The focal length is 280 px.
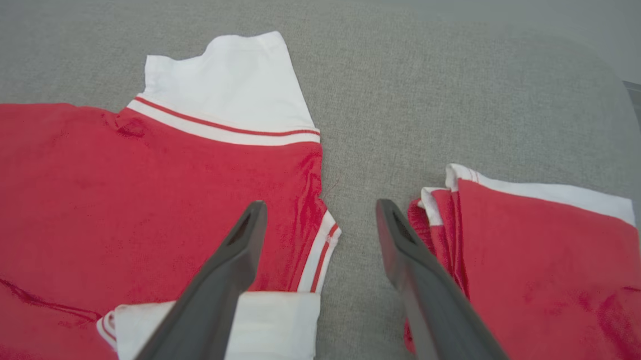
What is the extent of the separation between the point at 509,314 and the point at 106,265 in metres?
0.26

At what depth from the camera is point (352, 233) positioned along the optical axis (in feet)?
0.67

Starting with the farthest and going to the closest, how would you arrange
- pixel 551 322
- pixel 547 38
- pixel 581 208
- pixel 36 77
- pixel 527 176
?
pixel 547 38
pixel 36 77
pixel 527 176
pixel 581 208
pixel 551 322

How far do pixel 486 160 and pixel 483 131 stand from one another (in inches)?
1.11

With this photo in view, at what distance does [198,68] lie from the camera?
255 millimetres

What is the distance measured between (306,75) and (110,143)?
18.0 cm

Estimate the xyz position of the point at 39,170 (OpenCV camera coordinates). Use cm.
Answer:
(-23.4, -0.8, 21.5)

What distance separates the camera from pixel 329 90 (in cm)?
25.1

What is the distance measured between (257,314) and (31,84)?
0.31 m

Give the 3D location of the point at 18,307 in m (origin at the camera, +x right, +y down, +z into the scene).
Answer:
(-0.215, 0.090, 0.176)

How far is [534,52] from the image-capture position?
28.8 cm

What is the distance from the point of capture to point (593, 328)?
0.17 meters

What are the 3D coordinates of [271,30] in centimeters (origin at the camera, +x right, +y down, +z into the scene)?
(-4.9, -15.2, 28.3)

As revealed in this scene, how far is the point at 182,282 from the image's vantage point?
0.616 feet

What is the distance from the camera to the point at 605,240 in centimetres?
17.7

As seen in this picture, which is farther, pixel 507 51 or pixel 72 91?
pixel 507 51

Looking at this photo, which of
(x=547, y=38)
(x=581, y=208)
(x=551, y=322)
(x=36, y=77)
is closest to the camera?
(x=551, y=322)

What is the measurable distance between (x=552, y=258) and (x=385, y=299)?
105mm

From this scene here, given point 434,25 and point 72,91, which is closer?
point 72,91

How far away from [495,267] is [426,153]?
0.10 meters

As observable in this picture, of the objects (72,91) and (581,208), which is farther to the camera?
(72,91)

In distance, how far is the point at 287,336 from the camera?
0.574 ft

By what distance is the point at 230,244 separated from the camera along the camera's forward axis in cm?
8.4
